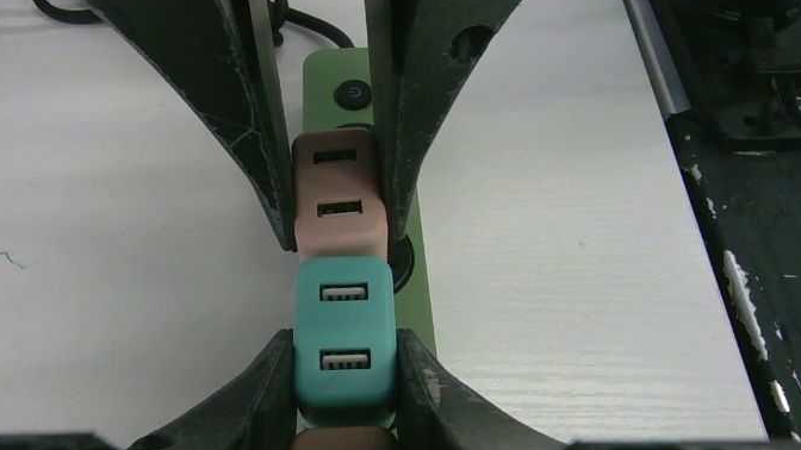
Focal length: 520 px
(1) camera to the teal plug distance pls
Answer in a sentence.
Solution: It's roughly 0.13m from the lens.
